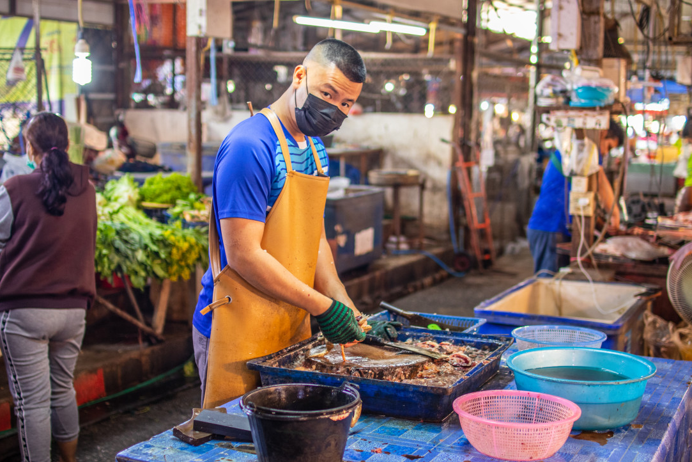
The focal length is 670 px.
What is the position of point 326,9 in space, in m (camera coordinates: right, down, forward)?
(-0.47, -5.46, 16.71)

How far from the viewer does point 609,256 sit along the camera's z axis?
542cm

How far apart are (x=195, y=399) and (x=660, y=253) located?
153 inches

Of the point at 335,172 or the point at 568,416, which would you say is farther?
the point at 335,172

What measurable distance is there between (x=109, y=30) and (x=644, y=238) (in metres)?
10.7

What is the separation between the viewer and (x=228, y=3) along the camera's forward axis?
6.34 metres

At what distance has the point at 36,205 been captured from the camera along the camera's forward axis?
354 centimetres

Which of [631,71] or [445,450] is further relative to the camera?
[631,71]

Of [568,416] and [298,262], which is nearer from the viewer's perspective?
[568,416]

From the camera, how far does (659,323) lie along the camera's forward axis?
195 inches

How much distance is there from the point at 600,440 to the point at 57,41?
12.6m

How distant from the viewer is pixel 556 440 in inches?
72.4

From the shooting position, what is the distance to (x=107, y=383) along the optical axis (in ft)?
17.4

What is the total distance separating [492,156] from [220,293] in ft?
29.2

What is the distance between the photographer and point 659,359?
3.01 meters

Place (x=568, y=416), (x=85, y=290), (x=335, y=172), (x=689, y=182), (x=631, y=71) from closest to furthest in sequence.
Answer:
(x=568, y=416) → (x=85, y=290) → (x=689, y=182) → (x=631, y=71) → (x=335, y=172)

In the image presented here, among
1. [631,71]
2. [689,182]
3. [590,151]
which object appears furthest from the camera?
[631,71]

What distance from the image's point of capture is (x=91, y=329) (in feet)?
20.0

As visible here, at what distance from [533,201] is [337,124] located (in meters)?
11.9

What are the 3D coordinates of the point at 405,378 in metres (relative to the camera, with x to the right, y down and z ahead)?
(0.20, 0.50, 2.30)

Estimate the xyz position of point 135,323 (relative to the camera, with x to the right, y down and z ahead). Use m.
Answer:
(-1.74, 0.76, 5.56)

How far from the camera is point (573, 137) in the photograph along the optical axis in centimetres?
483

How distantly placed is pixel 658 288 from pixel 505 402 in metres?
2.94
